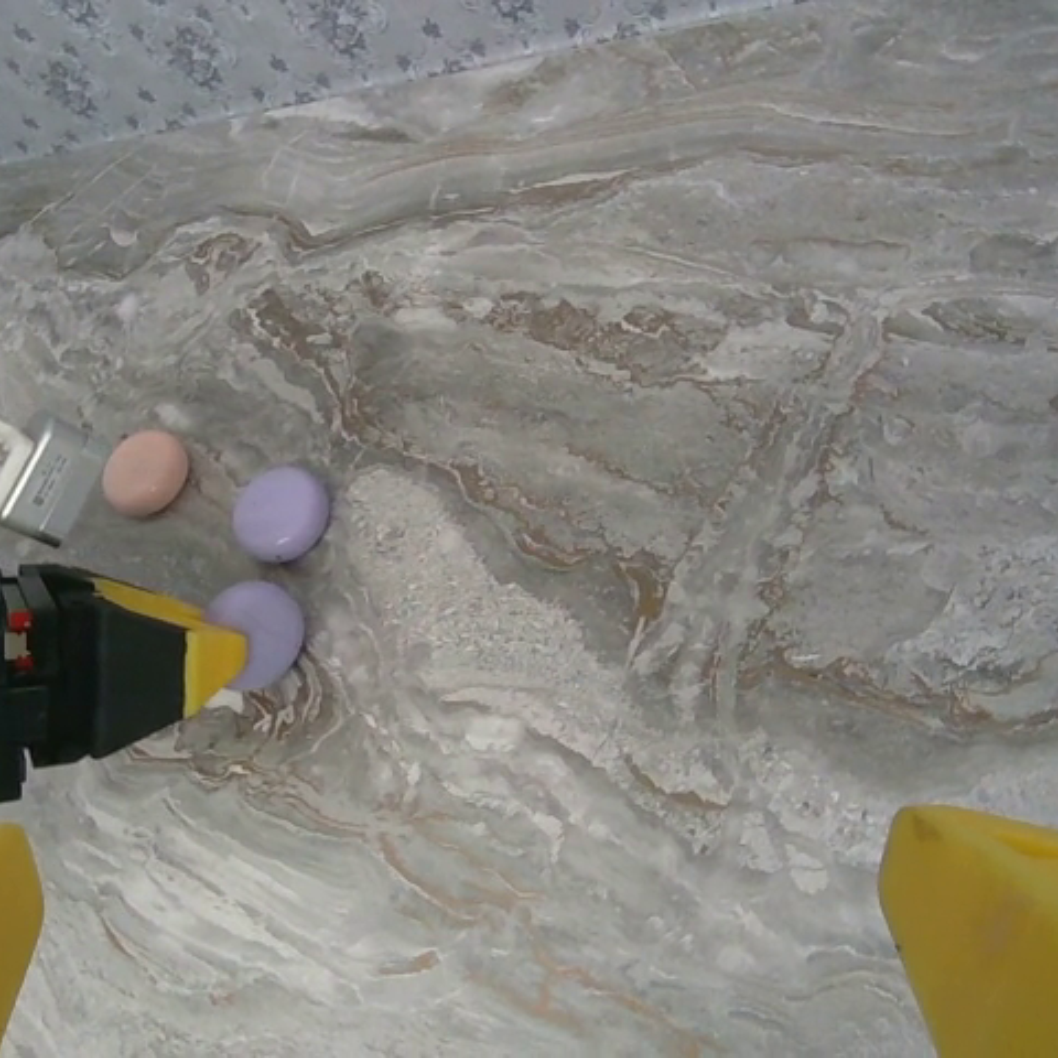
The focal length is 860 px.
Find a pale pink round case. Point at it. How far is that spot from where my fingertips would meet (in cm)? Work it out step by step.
Where the fingertips would meet: at (460, 855), depth ~ 9.3 cm
Pale pink round case: at (146, 472), depth ~ 46.0 cm
Forward = object depth - fingertip depth = 46.0 - 9.3 = 36.7 cm
Right of the fingertips ~ -16.4 cm
Down from the fingertips ~ -6.6 cm
Total distance = sqrt(forward**2 + right**2 + down**2) = sqrt(36.7**2 + (-16.4)**2 + (-6.6)**2) = 40.7 cm
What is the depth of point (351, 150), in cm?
55.1
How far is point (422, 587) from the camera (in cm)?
39.4
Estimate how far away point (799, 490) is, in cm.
35.3
